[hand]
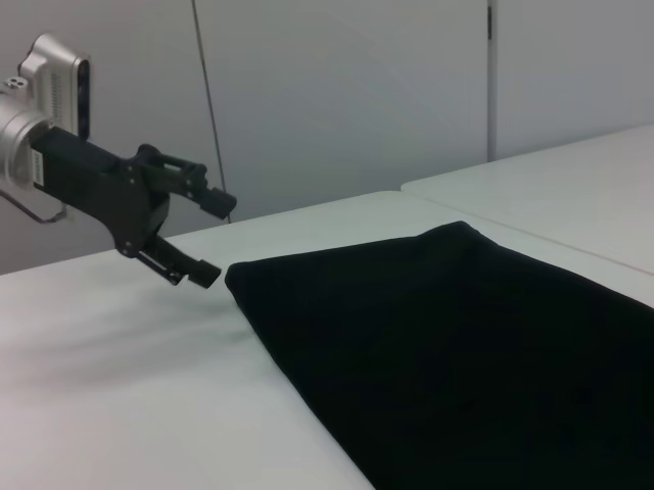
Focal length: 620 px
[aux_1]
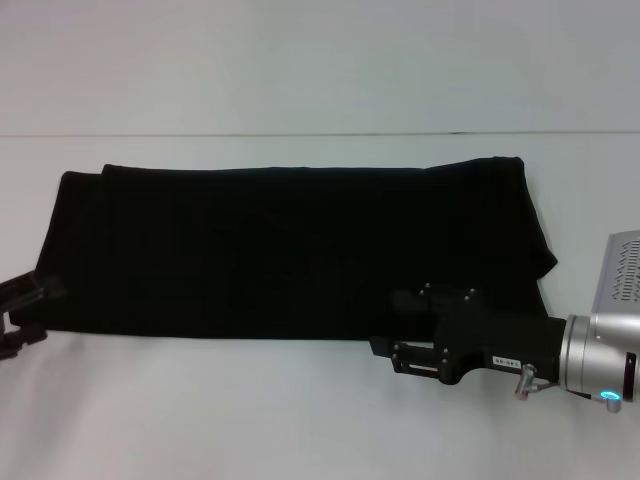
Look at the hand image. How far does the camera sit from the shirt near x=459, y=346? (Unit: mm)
Approximately 421 mm.
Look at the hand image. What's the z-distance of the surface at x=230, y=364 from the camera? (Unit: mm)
Approximately 430 mm.
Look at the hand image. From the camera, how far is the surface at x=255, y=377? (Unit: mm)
Approximately 412 mm.
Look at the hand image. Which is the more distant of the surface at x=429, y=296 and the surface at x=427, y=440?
The surface at x=429, y=296.
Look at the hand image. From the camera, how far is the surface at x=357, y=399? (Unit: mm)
Approximately 374 mm.
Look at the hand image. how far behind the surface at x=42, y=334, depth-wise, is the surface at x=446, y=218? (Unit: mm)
Approximately 177 mm.
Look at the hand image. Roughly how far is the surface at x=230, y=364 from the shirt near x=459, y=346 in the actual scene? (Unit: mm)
Approximately 158 mm.
